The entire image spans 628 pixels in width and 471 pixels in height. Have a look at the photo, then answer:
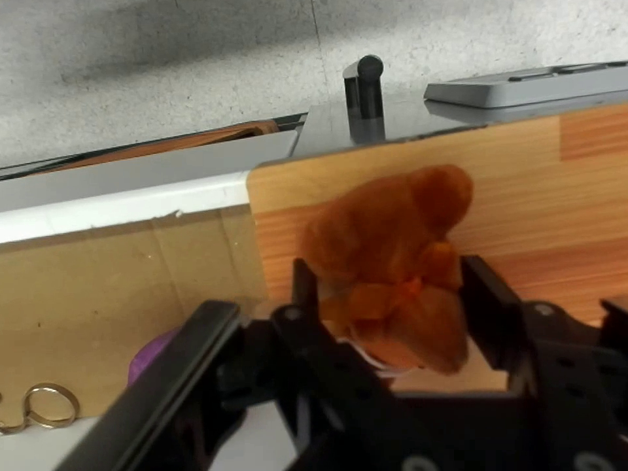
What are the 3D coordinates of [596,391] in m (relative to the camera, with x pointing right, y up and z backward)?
(0.052, -0.029, -0.088)

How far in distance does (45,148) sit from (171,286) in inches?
24.74

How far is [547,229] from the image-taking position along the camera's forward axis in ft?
0.56

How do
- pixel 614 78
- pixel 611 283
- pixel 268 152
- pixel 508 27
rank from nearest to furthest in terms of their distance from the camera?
1. pixel 611 283
2. pixel 268 152
3. pixel 614 78
4. pixel 508 27

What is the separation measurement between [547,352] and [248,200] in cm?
12.0

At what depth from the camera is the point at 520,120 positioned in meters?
0.16

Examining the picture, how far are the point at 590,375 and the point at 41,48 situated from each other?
85.0 cm

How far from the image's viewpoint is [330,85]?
73.6 centimetres

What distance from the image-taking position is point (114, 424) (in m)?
0.08

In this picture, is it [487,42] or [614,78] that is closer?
[614,78]

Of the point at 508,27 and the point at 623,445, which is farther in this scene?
the point at 508,27

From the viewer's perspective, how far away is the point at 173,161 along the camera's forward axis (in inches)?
10.17

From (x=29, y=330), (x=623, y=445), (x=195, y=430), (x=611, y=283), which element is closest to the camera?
(x=623, y=445)

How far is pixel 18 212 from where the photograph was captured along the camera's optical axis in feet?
0.64

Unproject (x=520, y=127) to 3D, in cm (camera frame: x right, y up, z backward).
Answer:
(6.8, 3.6, -16.0)

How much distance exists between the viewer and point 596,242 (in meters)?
0.17

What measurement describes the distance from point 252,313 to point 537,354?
221 mm

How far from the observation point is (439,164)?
166 millimetres

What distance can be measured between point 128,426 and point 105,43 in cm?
77.1

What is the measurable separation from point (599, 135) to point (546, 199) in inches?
1.01

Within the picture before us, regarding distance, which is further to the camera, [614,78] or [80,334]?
[80,334]

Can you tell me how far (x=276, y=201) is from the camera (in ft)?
0.57

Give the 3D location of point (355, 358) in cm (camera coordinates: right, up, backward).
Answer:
(0.8, -2.5, -9.7)
